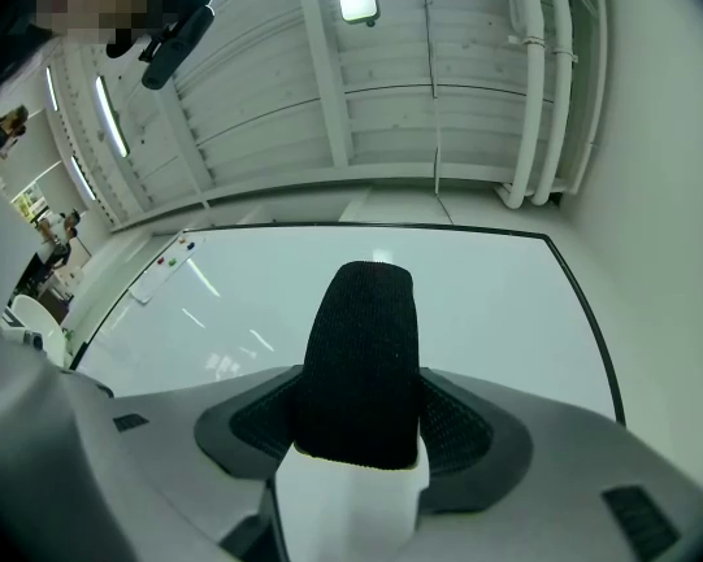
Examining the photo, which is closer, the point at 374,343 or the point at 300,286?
the point at 374,343

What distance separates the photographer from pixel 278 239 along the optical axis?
46.6 centimetres

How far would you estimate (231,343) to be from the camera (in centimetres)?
28.0

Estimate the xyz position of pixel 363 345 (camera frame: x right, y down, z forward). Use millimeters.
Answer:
(6, 33, 97)

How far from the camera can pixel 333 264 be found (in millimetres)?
371

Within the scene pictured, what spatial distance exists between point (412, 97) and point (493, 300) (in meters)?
1.444

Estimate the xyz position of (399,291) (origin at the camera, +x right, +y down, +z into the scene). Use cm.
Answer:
(2.7, 0.6, 10.9)

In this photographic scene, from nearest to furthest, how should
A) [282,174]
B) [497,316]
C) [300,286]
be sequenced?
[497,316] → [300,286] → [282,174]

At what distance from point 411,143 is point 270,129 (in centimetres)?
115.9

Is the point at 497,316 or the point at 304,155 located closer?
the point at 497,316

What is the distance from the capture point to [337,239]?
426 millimetres

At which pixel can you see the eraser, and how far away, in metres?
(361, 367), 0.093 metres

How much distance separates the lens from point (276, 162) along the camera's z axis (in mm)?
1541

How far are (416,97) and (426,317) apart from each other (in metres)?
1.476

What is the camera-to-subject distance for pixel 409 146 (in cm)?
120.3

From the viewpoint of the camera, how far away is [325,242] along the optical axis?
0.426m

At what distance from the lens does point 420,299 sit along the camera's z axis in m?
0.285

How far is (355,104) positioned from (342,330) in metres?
1.600
